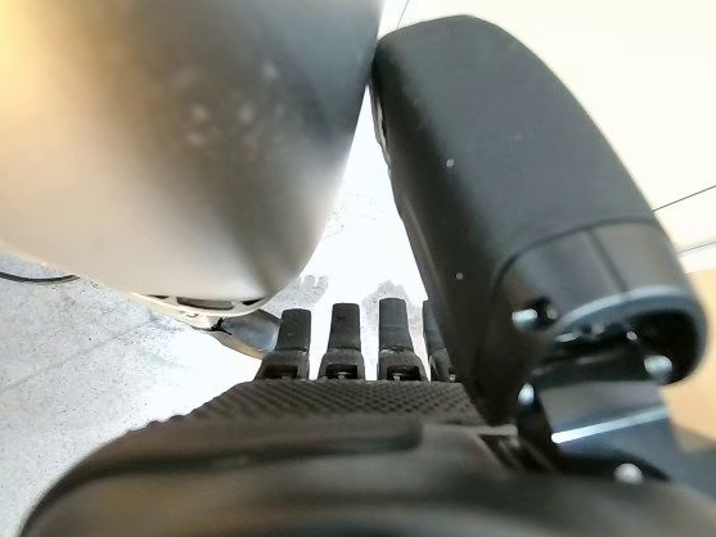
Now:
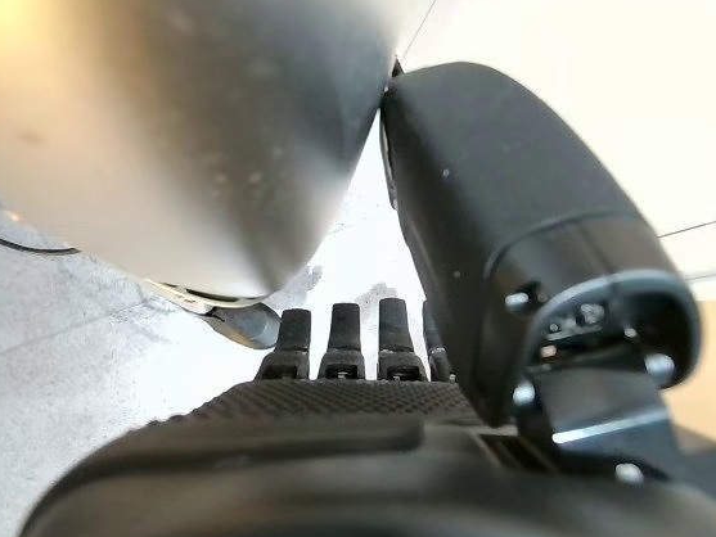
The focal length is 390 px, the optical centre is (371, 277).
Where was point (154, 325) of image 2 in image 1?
[162, 345]
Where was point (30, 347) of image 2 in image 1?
[38, 378]
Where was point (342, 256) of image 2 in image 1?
[344, 258]
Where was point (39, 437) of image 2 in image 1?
[54, 468]
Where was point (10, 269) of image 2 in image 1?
[13, 301]
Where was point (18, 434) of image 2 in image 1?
[34, 467]
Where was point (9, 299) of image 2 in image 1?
[14, 332]
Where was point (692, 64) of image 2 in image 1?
[687, 20]
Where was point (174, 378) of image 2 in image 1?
[185, 397]
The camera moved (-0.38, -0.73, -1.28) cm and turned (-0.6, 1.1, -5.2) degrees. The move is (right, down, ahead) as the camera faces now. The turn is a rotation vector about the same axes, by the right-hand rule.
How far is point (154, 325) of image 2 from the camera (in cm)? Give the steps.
Match in image 1: (162, 345)
Lens distortion: small
Corrected for the turn = (162, 345) rotated by (0.6, -1.1, 5.2) degrees = (147, 322)
Parallax in x = 147 - 154 = -7 px, too small to triangulate
Estimated depth ≈ 58.3 cm
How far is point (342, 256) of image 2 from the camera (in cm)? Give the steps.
Match in image 1: (344, 258)
Lens distortion: small
Corrected for the turn = (344, 258) rotated by (0.6, -1.1, 5.2) degrees = (338, 251)
Parallax in y = 251 - 256 = -5 px, too small to triangulate
Estimated depth ≈ 62.1 cm
